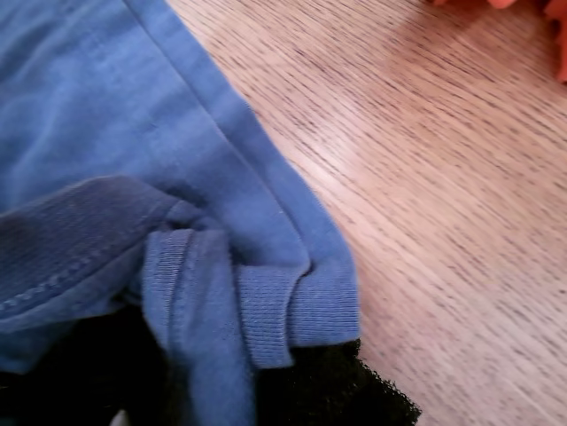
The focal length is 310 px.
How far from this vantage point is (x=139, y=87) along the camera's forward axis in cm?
11.7

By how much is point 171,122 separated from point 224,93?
0.022 m

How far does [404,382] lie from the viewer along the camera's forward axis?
8.1 centimetres

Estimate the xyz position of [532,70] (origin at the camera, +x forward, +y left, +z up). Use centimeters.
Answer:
(9.8, -7.9, 4.5)

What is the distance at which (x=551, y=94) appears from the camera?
0.096 m

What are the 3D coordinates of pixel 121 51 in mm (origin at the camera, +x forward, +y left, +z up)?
(123, 66, 63)

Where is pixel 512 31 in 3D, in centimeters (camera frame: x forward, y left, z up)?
(10.0, -7.4, 5.9)

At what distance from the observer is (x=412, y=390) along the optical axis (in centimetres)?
8.1

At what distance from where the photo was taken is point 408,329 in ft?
0.268

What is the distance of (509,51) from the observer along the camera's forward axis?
98mm

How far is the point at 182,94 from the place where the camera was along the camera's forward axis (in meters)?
0.115

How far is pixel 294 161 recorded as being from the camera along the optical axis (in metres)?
0.103

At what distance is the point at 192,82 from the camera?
117 mm
